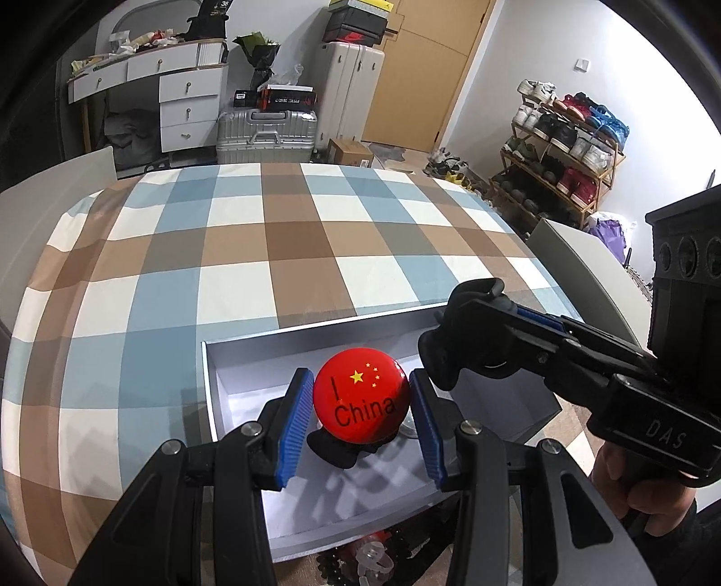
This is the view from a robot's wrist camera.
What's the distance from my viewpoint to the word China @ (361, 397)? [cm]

10.6 cm.

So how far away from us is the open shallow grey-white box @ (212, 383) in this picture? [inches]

4.2 in.

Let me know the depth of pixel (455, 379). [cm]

12.0 cm.

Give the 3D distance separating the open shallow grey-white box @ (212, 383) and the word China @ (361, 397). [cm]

6.5 cm.

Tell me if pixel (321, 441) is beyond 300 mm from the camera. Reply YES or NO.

NO.

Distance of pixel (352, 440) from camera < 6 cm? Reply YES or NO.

NO.

